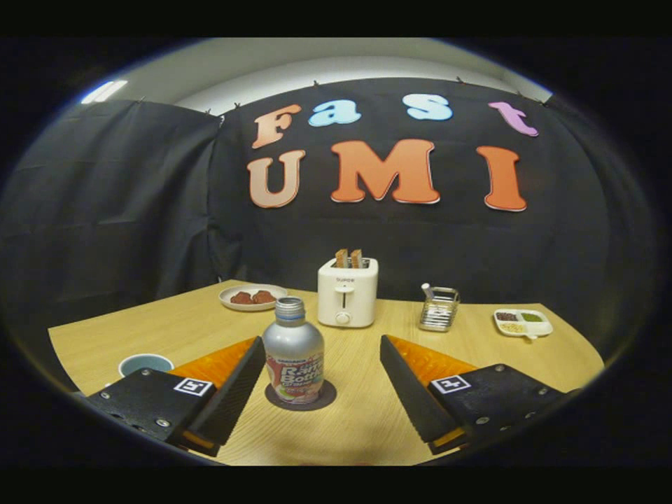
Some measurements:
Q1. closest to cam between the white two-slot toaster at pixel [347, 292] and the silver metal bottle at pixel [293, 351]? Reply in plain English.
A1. The silver metal bottle, I think.

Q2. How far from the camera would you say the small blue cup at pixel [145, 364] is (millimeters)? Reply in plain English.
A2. I'd say 180 millimetres.

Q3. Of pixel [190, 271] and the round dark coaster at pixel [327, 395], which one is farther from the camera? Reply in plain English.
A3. The more distant is pixel [190, 271].

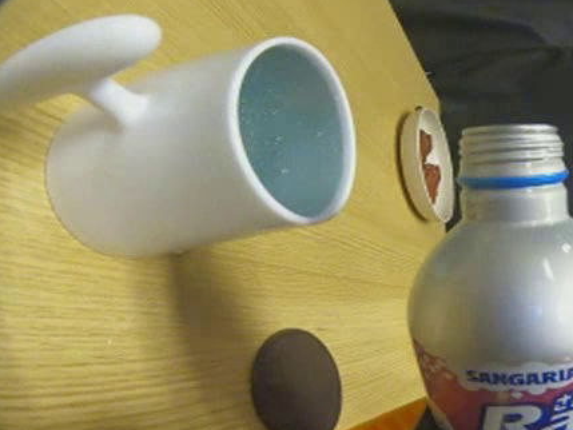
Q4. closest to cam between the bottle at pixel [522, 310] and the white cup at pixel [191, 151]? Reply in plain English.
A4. The bottle, I think.

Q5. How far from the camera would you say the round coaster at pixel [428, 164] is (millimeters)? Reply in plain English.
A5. I'd say 590 millimetres.

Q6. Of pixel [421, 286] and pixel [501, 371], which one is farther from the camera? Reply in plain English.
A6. The more distant is pixel [421, 286].

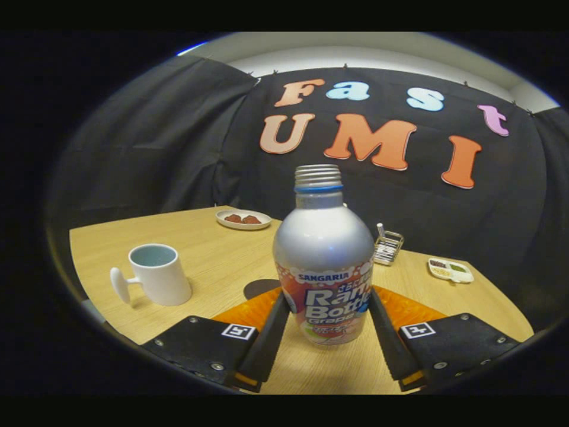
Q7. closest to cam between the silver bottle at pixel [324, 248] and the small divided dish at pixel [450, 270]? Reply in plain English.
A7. The silver bottle, I think.

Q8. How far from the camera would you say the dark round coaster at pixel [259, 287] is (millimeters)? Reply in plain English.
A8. I'd say 339 millimetres.

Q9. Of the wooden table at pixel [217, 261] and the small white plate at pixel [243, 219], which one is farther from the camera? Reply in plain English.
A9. The more distant is the small white plate.

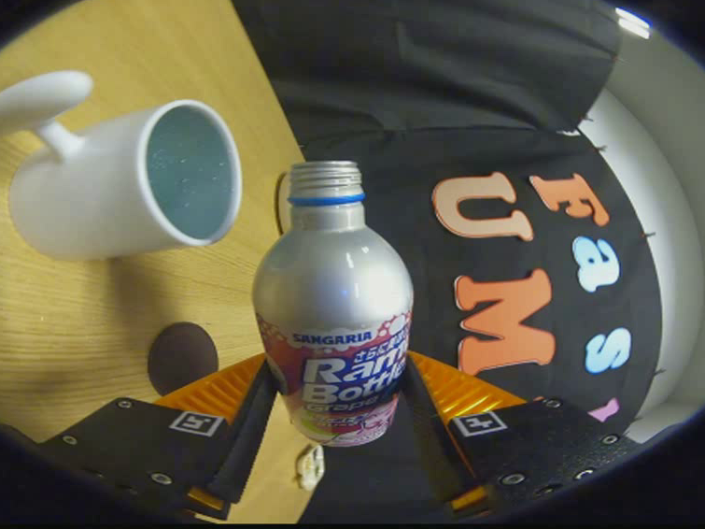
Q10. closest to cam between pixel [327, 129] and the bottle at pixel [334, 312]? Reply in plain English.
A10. The bottle at pixel [334, 312], I think.

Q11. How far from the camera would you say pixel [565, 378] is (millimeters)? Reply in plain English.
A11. I'd say 716 millimetres.

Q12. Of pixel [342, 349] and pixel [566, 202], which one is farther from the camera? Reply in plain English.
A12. The more distant is pixel [566, 202].

